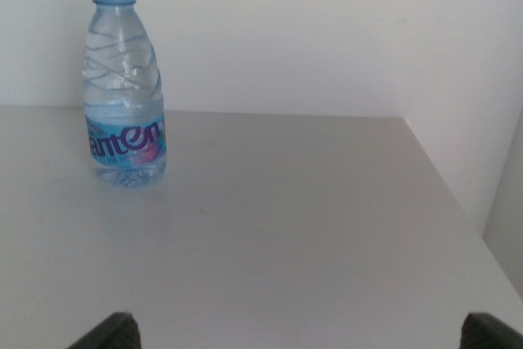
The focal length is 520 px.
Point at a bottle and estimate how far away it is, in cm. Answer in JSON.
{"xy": [121, 91], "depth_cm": 43.2}
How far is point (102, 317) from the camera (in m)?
0.33
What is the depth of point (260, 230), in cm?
43.2
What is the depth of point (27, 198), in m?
0.46
